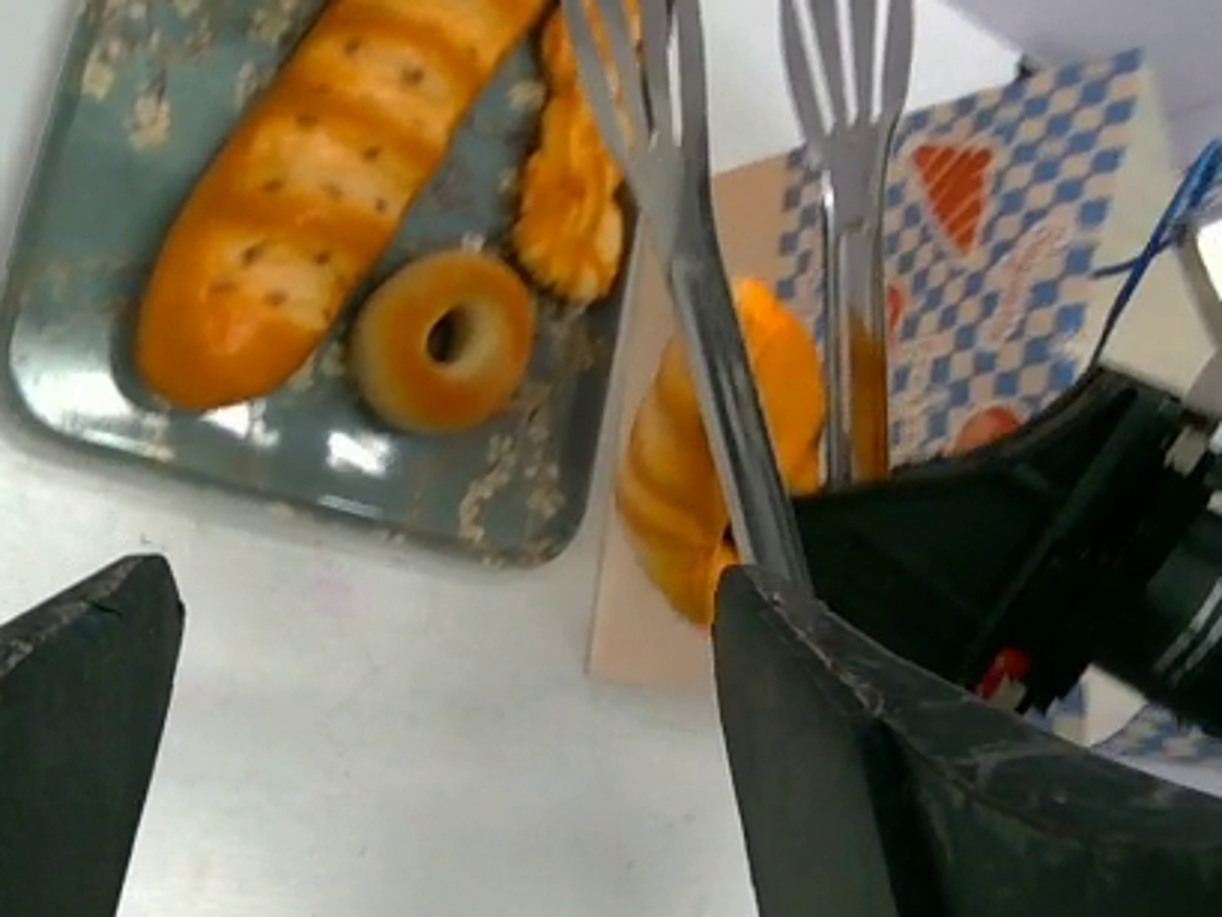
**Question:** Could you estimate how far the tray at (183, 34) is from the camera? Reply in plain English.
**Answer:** Looks like 54.1 centimeters.

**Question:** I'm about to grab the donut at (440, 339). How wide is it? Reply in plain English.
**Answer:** About 9.1 centimeters.

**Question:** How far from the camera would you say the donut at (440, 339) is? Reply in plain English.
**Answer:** The donut at (440, 339) sits about 57.7 centimeters away.

